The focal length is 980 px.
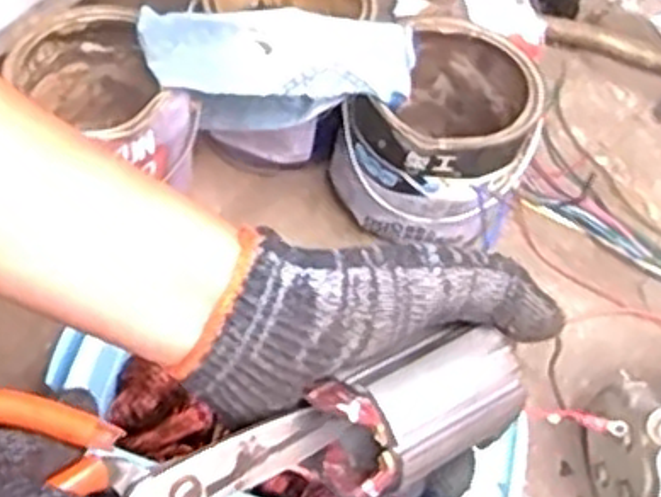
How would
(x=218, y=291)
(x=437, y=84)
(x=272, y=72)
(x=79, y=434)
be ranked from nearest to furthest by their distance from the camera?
(x=79, y=434), (x=218, y=291), (x=272, y=72), (x=437, y=84)

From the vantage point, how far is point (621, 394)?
0.73 meters

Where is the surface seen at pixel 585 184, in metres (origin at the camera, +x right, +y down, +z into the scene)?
(0.247, -0.063, 0.988)

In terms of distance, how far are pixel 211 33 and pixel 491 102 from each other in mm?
277

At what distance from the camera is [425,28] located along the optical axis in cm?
88.7

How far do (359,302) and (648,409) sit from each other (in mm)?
429

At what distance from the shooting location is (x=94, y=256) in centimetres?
33.7

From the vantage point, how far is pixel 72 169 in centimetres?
33.8

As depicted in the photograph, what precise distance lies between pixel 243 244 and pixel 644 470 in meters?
0.46

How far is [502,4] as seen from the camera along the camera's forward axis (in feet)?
3.33

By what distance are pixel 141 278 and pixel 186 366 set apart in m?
0.04

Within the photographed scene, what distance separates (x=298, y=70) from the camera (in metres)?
0.81

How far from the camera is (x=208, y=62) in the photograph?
0.81m

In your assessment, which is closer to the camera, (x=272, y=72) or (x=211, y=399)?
(x=211, y=399)

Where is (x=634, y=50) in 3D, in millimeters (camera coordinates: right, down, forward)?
(326, -214, 1094)

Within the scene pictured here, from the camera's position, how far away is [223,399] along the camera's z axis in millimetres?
348

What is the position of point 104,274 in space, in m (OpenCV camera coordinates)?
(-0.079, 0.009, 0.337)

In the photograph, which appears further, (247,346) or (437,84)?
(437,84)

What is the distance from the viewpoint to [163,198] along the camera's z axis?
0.34m

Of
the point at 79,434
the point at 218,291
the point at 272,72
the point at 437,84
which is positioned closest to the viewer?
the point at 79,434

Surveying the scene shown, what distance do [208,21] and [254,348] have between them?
529mm

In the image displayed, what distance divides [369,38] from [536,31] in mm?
249
